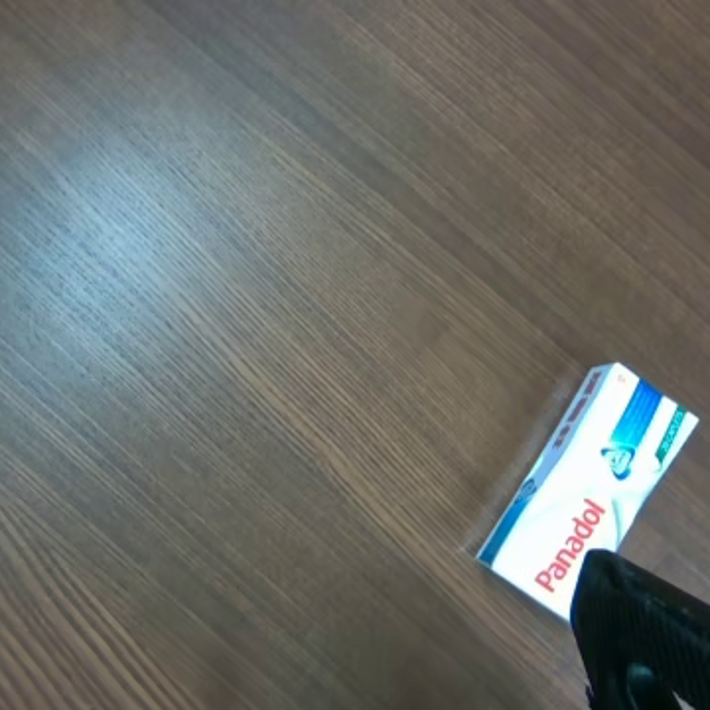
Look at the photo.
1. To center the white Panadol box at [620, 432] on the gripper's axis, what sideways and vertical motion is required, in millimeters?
171 right and 97 down
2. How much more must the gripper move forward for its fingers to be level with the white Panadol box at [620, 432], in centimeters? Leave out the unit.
19
